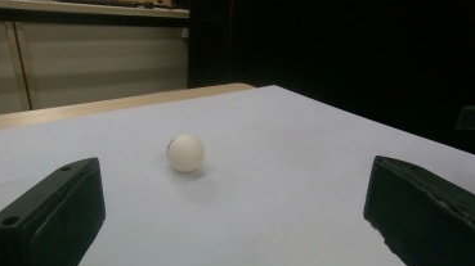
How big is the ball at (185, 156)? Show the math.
Physical span ≈ 4.0 cm
Endpoints: (185, 134), (185, 172)
Span in pixels = 172 − 134 = 38 px
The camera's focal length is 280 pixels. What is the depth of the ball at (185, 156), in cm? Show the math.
Depth = focal length × physical span / span in pixels = 280 × 4.0 / 38 = 29.5 cm
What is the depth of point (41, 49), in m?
1.298
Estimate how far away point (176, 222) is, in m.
0.235
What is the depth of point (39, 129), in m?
0.350
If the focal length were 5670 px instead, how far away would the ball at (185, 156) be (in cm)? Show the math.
Depth = focal length × physical span / span in pixels = 5670 × 4.0 / 38 = 596.8 cm
